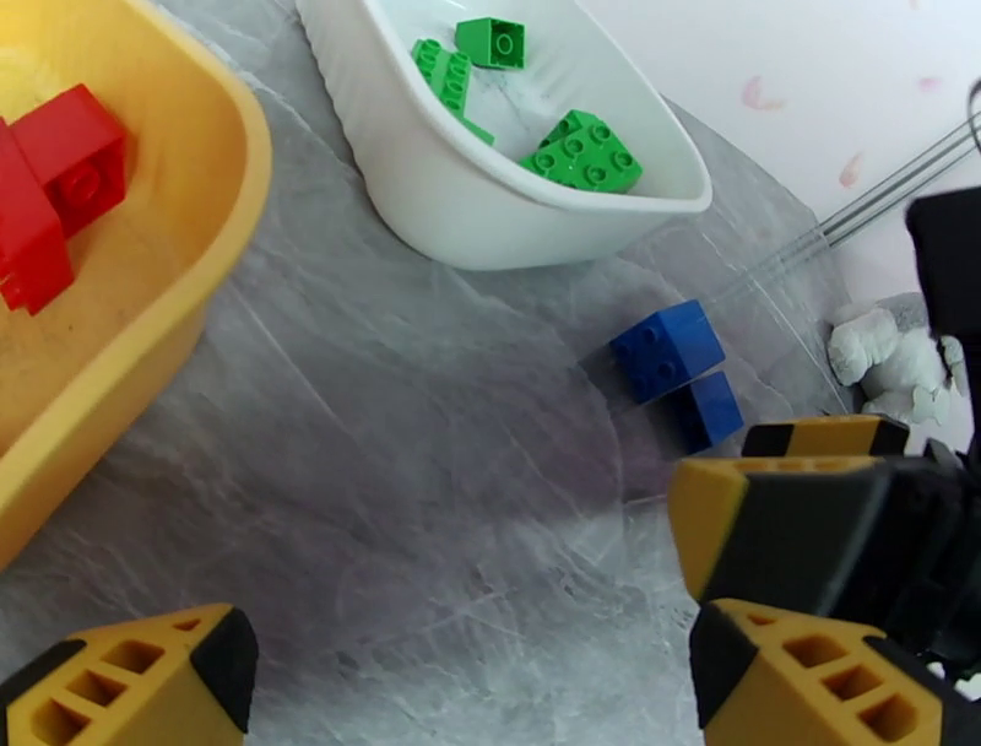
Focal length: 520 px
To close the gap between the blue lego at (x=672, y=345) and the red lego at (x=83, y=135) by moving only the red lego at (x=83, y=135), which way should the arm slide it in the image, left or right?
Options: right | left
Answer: right
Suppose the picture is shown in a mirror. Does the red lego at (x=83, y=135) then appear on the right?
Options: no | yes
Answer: yes
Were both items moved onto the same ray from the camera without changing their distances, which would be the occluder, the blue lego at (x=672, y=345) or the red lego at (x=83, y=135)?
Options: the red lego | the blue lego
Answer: the red lego
